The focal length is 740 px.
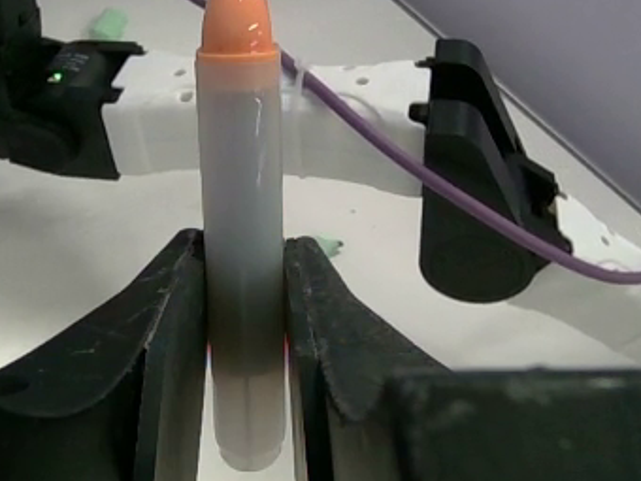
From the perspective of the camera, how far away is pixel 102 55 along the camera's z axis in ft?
1.386

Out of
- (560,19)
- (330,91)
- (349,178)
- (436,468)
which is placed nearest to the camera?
(436,468)

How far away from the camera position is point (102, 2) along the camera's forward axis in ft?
2.193

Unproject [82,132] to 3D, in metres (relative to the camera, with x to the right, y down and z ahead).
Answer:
(-0.135, -0.061, 0.407)

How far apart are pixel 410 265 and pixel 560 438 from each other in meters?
0.586

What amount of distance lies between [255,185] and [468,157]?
0.262 m

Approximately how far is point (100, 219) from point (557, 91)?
0.574m

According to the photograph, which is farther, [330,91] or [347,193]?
[347,193]

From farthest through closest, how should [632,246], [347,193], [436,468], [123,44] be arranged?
1. [347,193]
2. [632,246]
3. [123,44]
4. [436,468]

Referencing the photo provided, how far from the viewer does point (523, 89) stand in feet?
2.926

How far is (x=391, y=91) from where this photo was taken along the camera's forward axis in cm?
38.8

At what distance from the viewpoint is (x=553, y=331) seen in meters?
0.635

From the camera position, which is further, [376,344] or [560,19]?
[560,19]

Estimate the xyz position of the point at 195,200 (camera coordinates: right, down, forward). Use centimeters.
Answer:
(-9.8, -3.1, 56.9)

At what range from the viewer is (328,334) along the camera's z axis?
0.093 m

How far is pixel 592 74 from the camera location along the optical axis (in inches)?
32.64

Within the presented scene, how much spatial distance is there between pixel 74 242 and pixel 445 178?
0.269 m

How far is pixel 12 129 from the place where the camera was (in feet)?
1.309

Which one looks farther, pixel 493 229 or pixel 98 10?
pixel 98 10

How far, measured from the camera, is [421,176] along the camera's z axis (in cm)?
36.9

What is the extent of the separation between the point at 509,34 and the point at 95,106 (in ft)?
2.027

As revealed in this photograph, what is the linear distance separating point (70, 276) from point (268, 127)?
0.405 meters

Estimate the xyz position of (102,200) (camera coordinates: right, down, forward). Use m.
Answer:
(-0.160, -0.029, 0.535)
